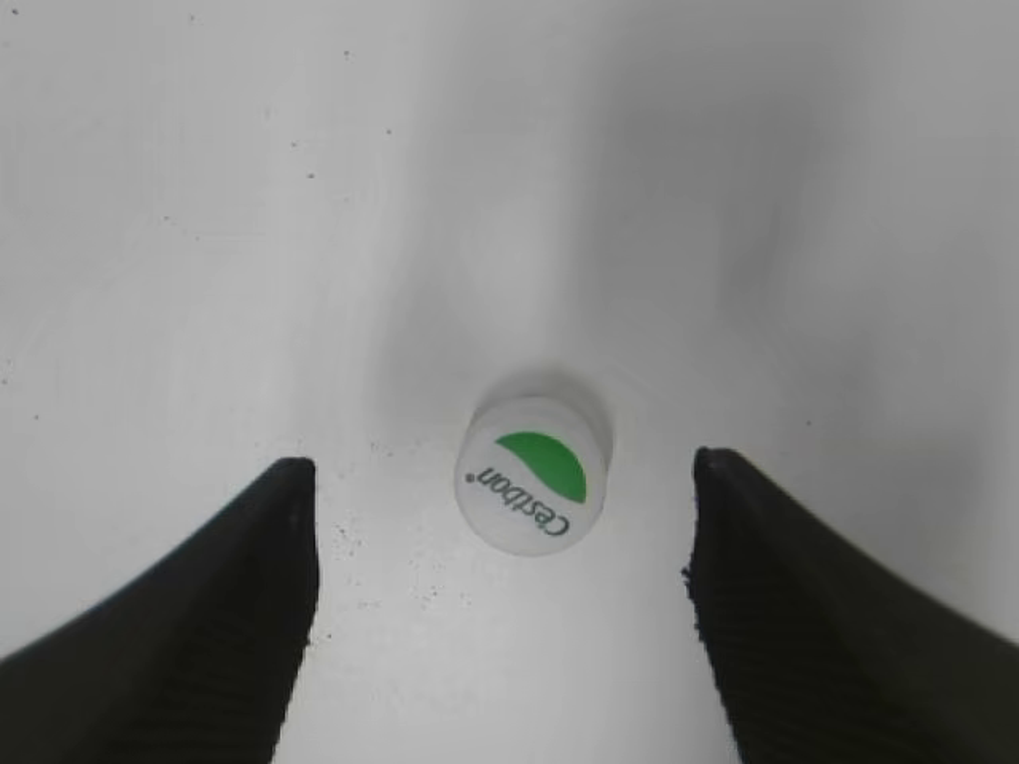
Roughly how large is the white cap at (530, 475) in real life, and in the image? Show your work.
Real span ≈ 3.1 cm
Edges: (530, 397), (530, 554)
Span in pixels = 554 - 397 = 157 px
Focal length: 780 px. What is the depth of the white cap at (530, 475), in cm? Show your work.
Distance = focal length · real span / span in pixels = 780 · 3.1 / 157 = 15.4 cm
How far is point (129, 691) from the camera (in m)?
0.065
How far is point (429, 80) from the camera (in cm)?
15.3
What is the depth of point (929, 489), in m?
0.158
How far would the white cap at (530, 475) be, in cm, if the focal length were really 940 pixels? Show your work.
Distance = focal length · real span / span in pixels = 940 · 3.1 / 157 = 18.6 cm
